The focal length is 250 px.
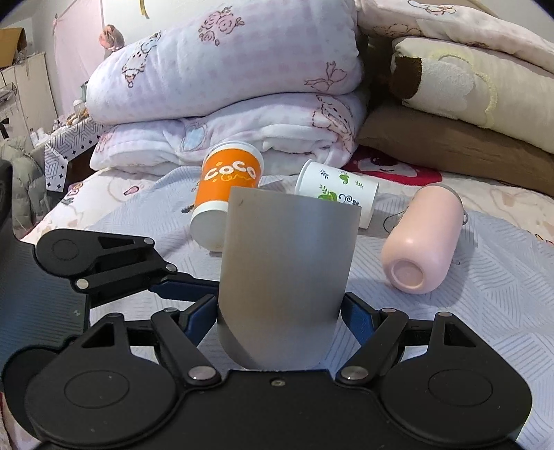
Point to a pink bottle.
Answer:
(424, 241)

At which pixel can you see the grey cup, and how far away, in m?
[287, 277], 0.104 m

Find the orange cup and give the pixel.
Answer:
[227,194]

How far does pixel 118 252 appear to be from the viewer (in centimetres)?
13.8

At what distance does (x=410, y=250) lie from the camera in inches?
6.87

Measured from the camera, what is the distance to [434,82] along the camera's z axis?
292 millimetres

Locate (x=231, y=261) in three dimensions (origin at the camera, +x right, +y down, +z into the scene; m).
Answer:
(-0.020, 0.009, 0.113)

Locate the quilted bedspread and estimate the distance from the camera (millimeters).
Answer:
(485, 277), 190 millimeters

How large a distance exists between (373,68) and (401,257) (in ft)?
1.52

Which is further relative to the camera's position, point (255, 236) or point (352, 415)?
point (255, 236)

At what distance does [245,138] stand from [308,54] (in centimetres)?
16.4

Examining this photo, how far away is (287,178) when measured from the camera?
0.36m

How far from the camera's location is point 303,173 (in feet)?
0.85

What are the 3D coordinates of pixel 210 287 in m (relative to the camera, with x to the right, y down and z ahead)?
(-0.044, 0.031, 0.164)

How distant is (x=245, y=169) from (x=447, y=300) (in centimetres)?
25.1

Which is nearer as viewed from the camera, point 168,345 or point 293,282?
point 168,345

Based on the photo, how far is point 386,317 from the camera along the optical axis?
0.302 ft

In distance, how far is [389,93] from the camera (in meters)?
0.42

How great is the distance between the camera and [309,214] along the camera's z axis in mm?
99

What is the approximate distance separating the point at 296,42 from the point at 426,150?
27.8 centimetres

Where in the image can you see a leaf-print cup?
(338, 189)

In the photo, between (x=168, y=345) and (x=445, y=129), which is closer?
(x=168, y=345)
